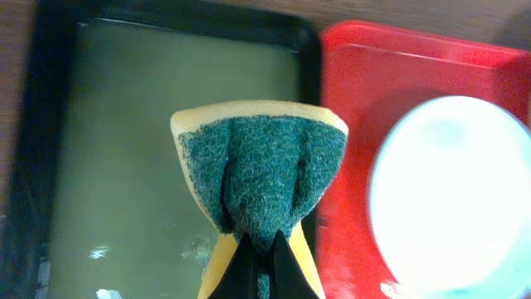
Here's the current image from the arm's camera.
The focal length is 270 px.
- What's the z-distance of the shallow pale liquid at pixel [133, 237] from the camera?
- 19.7 centimetres
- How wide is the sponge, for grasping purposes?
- 5.1 centimetres
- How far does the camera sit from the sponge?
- 8.5 centimetres
